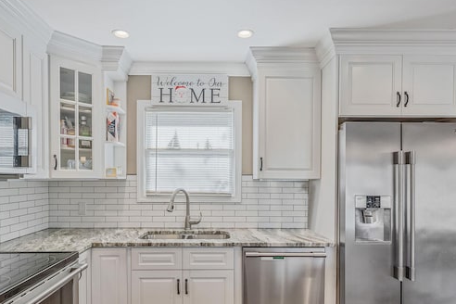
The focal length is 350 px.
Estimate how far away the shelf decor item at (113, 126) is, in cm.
293.4
